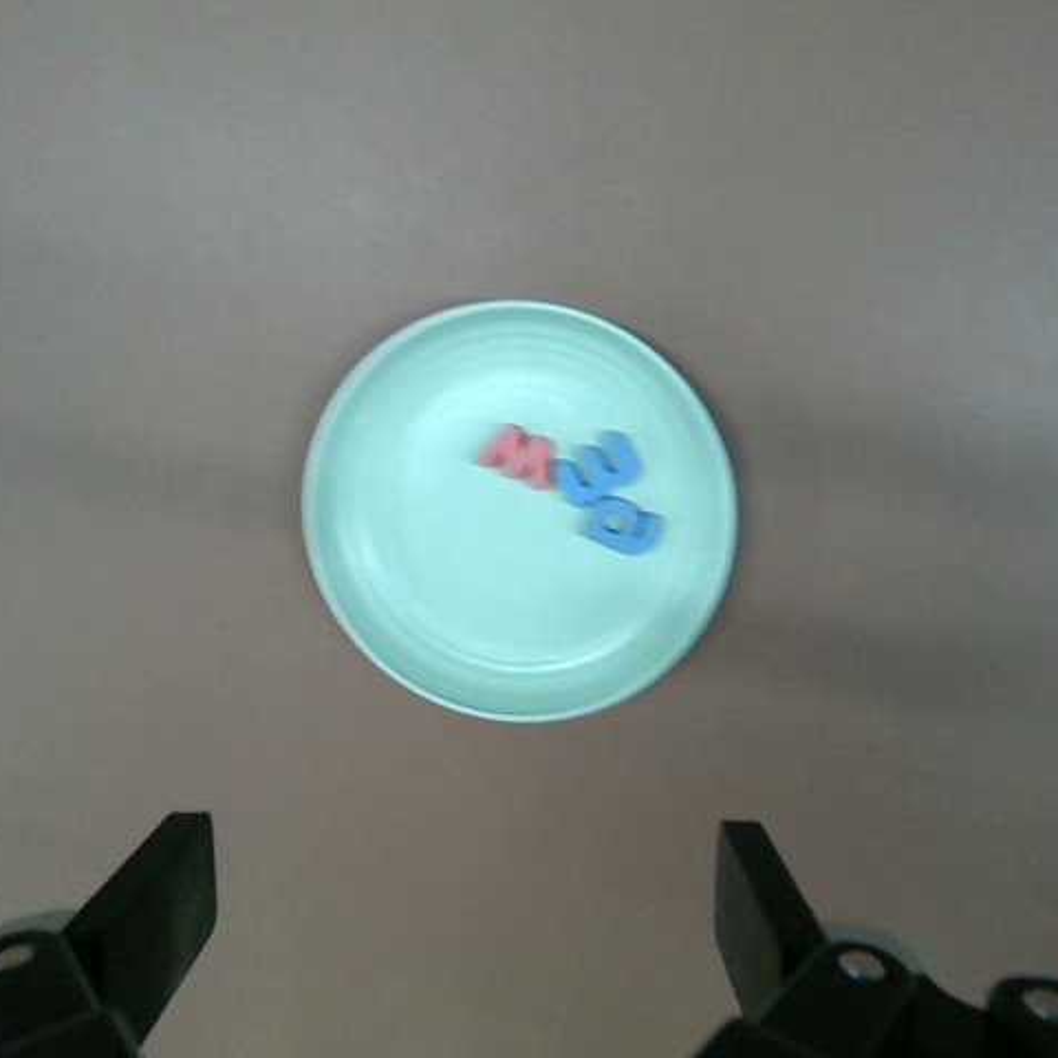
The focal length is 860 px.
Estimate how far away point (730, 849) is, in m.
0.139
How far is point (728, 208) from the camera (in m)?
0.377
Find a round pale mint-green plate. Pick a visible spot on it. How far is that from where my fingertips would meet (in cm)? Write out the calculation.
Where the fingertips would meet: at (466, 861), depth ≈ 16.4 cm
Round pale mint-green plate: at (457, 571), depth ≈ 42.6 cm
Ahead = object depth − fingertip depth = 42.6 − 16.4 = 26.2 cm
Right of the fingertips ≈ -2.1 cm
Down from the fingertips ≈ -4.6 cm
Total distance = √(ahead² + right² + down²) = √(26.2² + (-2.1)² + (-4.6)²) = 26.7 cm
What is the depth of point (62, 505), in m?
0.446
